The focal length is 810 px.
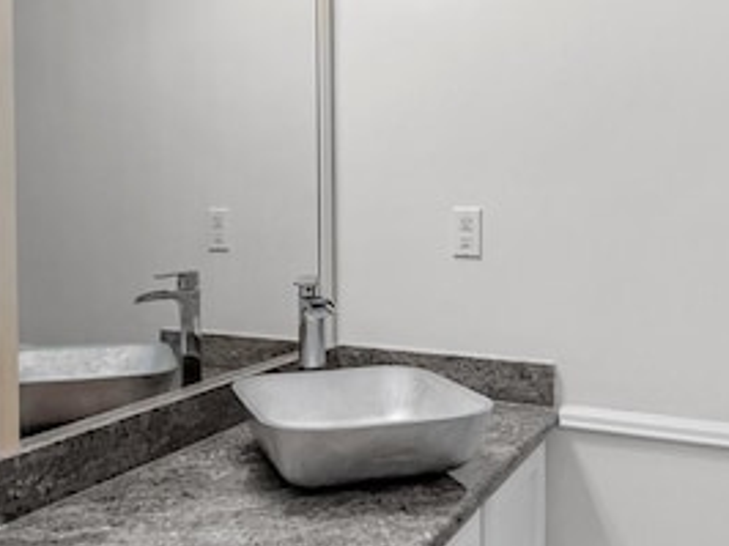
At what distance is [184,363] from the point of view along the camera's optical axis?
162 cm

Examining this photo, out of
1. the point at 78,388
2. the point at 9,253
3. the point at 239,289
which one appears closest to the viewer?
the point at 9,253

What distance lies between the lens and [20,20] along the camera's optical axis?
1.16 metres

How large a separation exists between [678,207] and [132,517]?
1.22 m

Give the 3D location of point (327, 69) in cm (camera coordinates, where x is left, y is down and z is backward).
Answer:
(10, -52, -200)

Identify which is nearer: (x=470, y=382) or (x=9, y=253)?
(x=9, y=253)

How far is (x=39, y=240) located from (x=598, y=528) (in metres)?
1.35

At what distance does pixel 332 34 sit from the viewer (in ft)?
6.59

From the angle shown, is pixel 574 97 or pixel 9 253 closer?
pixel 9 253

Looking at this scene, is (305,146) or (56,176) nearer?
(56,176)

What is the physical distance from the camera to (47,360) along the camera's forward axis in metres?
1.27

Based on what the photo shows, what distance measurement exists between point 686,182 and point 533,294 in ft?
1.34

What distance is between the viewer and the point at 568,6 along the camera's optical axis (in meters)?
1.77

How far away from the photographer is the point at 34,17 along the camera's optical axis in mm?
1188

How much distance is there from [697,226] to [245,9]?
1086mm

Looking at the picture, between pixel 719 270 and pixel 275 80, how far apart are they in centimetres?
105

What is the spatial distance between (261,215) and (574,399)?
813mm

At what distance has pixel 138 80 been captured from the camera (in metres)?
1.48

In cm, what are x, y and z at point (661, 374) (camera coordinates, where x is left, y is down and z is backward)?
(-63, 21, -178)

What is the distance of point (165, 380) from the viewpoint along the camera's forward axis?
1.57 m

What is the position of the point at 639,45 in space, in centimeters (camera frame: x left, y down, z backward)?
(-59, -49, -172)

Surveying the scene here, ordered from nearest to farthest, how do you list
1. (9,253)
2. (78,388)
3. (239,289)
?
1. (9,253)
2. (78,388)
3. (239,289)

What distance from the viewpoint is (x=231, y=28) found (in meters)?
1.75
